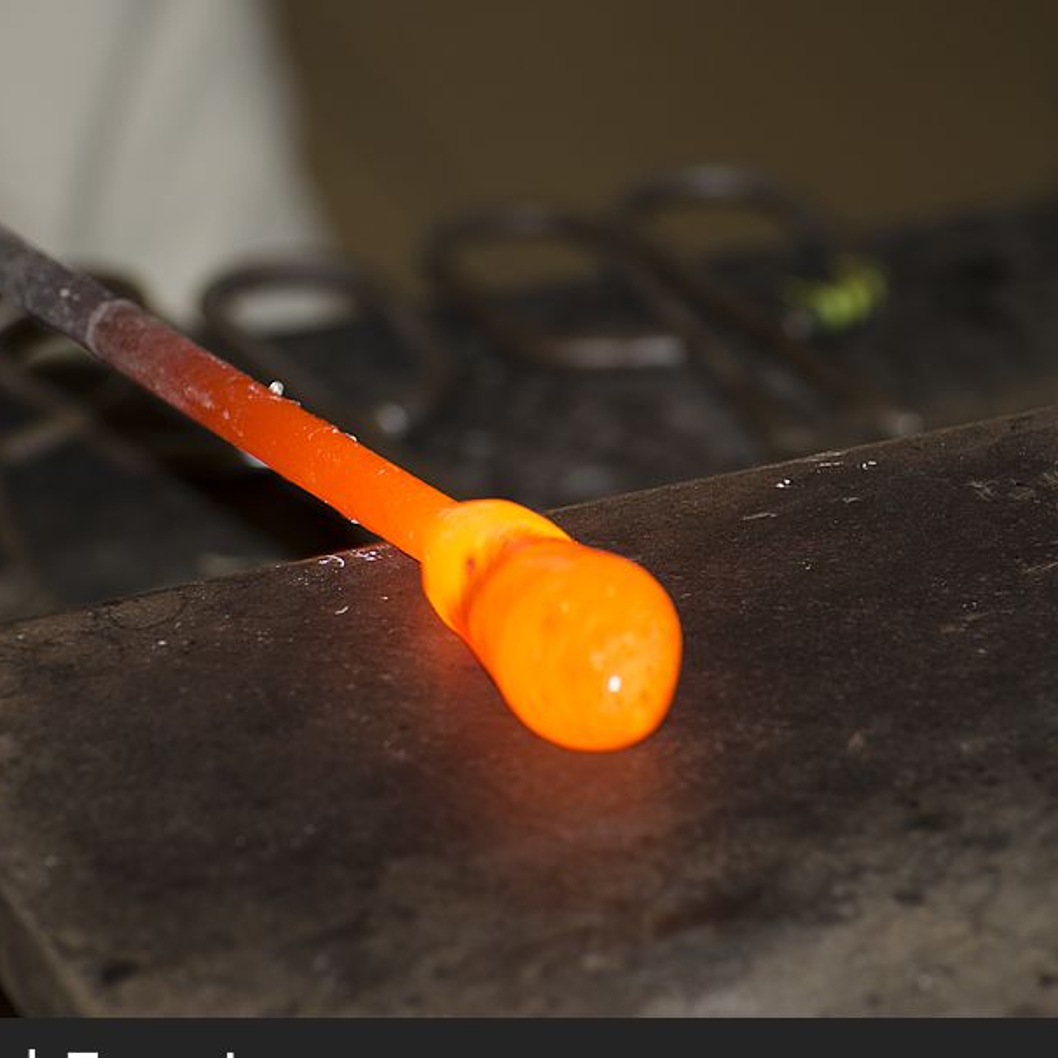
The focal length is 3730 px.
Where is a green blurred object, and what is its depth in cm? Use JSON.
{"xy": [838, 295], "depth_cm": 112.0}
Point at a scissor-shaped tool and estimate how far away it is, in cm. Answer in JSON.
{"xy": [685, 306], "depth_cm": 112.4}
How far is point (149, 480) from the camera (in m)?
1.054
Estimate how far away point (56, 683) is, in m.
0.747
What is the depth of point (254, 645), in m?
0.756
